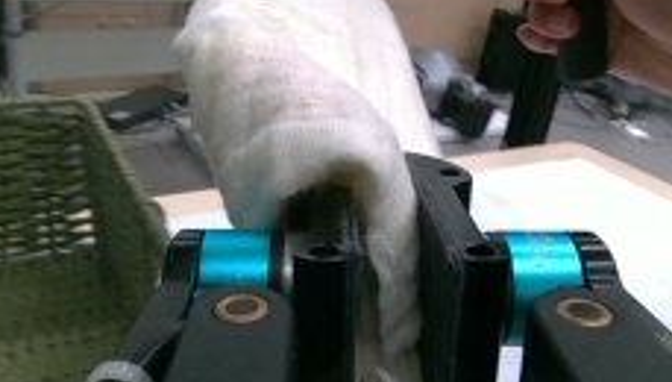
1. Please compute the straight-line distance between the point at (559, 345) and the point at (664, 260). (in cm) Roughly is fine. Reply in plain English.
A string stretched from the point at (559, 345) to the point at (664, 260) would measure 58 centimetres.
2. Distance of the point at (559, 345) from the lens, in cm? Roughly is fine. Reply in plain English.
In camera coordinates, the point at (559, 345) has a depth of 7 centimetres.
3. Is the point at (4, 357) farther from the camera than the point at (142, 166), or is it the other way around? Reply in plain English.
Of the point at (4, 357) and the point at (142, 166), the one sitting further away is the point at (142, 166).
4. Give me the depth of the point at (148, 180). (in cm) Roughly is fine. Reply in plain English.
The depth of the point at (148, 180) is 199 centimetres.
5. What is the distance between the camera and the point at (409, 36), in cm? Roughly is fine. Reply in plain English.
Measured from the camera, the point at (409, 36) is 331 centimetres away.
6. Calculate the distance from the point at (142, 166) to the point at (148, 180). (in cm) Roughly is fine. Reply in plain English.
The distance from the point at (142, 166) to the point at (148, 180) is 11 centimetres.
